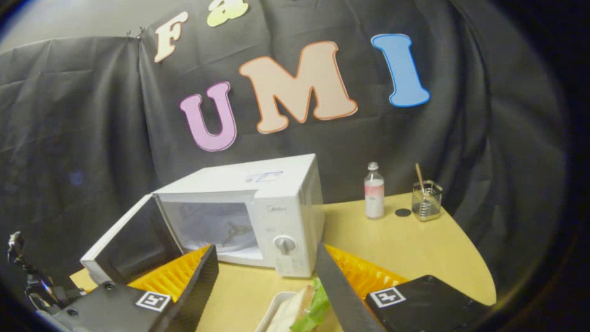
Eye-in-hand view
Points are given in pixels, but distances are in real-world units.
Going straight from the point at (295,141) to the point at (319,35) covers seventeen inches.
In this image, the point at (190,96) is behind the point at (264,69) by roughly four inches.
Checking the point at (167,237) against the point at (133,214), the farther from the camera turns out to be the point at (167,237).
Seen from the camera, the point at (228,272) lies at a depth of seventeen inches.
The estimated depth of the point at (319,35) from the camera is twenty-two inches.
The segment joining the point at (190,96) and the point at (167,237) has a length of twenty-six inches.
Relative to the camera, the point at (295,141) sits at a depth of twenty-seven inches.
